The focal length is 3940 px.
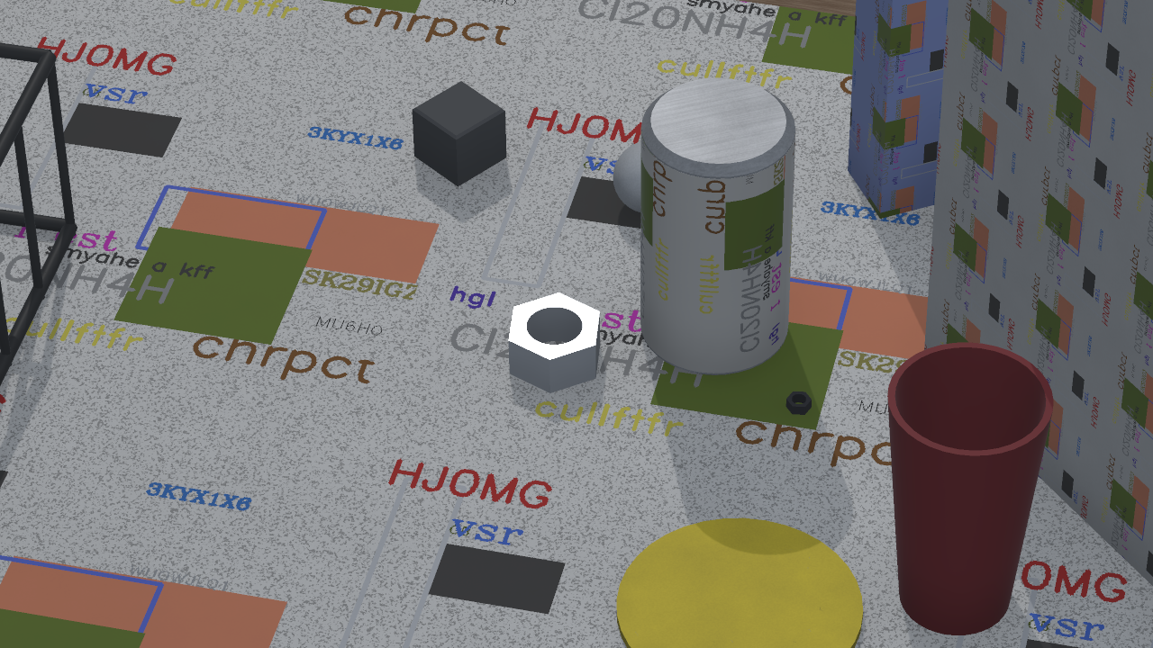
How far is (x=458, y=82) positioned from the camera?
6.073ft

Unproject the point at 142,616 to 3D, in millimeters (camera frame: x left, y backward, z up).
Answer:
(180, -1639, -122)

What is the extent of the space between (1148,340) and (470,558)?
0.301 meters

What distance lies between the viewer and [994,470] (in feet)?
5.090

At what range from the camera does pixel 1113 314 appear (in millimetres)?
1591

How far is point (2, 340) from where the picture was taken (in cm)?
174.2

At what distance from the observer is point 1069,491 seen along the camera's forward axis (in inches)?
65.99

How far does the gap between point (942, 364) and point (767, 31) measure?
37.4 cm

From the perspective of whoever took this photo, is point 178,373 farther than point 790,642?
Yes

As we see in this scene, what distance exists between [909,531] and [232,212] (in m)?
0.400

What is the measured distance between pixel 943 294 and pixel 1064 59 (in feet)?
0.602

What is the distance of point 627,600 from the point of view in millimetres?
1637

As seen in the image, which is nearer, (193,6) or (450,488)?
(450,488)

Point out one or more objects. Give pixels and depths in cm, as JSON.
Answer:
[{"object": "nut", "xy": [801, 399], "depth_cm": 172.9}, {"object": "block", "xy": [459, 133], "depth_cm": 182.2}]

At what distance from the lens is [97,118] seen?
6.173 ft

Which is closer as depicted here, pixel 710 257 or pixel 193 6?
pixel 710 257

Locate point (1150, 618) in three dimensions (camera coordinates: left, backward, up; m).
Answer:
(-0.238, -1.633, -0.122)

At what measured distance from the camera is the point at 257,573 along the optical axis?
5.434ft
